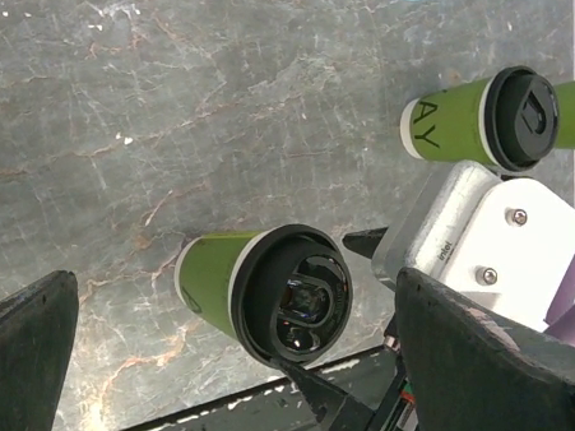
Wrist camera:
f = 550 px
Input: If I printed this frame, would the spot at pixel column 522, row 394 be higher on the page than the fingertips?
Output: No.
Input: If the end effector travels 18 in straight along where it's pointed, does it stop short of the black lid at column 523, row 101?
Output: no
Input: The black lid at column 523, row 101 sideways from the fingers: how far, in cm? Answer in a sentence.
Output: Measured left/right from the fingertips, the black lid at column 523, row 101 sits 23.1 cm right.
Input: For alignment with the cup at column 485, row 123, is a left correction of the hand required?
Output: no
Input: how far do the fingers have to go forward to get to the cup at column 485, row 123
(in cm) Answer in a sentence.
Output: In the gripper's forward direction, the gap from the tips to the cup at column 485, row 123 measures 26.6 cm.
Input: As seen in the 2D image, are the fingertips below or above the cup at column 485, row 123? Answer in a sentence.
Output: In the 2D image, the fingertips are below the cup at column 485, row 123.
